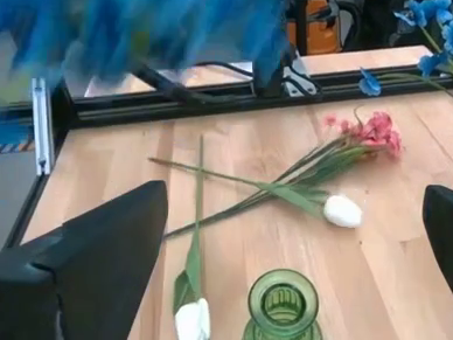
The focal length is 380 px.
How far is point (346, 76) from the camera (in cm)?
73.0
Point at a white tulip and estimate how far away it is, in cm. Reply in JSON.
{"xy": [343, 213], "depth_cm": 46.6}
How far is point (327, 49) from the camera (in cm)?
220.9
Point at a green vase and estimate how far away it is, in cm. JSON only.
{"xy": [283, 298], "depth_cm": 27.6}
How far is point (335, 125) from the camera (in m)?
0.640
